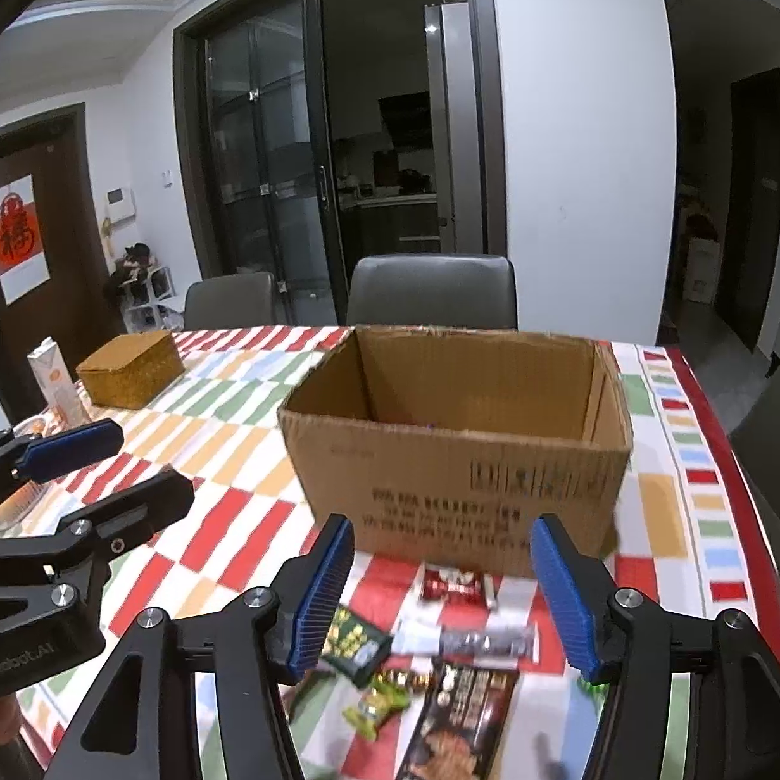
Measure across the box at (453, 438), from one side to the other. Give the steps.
True size ≈ 19.7 cm
Opposite edges: (442, 563), (464, 330)
Size in pixels = √((464 − 442)² + (563 − 330)²) = 234 px
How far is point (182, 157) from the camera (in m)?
1.286
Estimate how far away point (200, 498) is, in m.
0.385
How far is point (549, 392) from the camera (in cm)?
34.5
